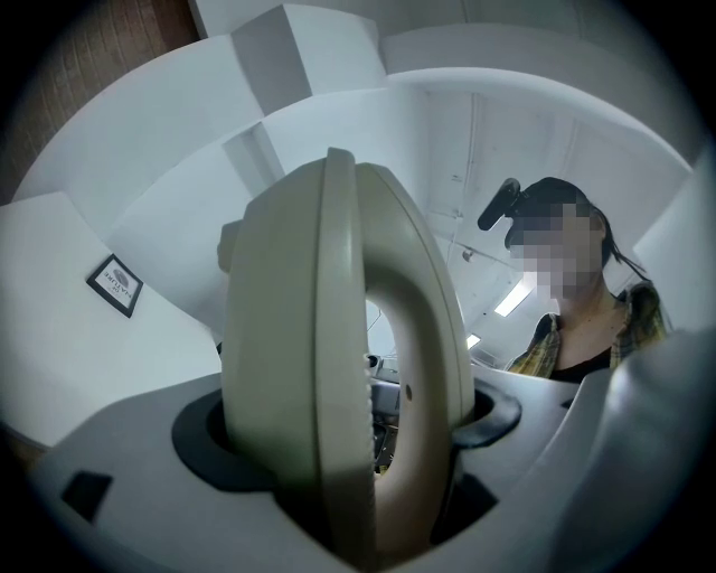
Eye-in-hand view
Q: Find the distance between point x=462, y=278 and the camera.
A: In this image, the depth of point x=462, y=278 is roughly 2.388 m.
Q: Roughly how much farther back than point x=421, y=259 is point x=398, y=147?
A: How much farther point x=398, y=147 is than point x=421, y=259 from the camera: 1.080 m.
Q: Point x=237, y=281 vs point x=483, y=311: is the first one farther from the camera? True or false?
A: false
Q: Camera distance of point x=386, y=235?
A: The camera's distance to point x=386, y=235 comes out to 0.069 m.
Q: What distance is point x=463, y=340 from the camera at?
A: The range from the camera to point x=463, y=340 is 0.059 m.
